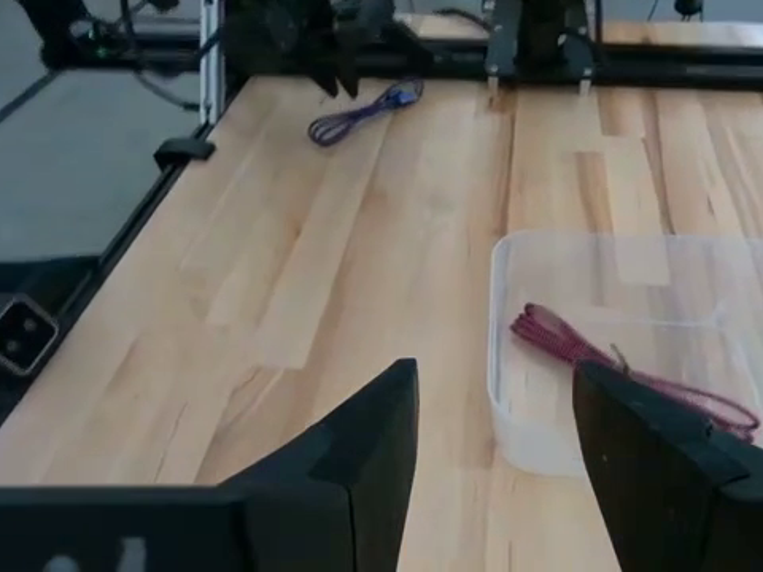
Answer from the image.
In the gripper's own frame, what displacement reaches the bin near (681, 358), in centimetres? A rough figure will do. right: 15, down: 12, forward: 23
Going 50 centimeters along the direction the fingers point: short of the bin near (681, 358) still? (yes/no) No
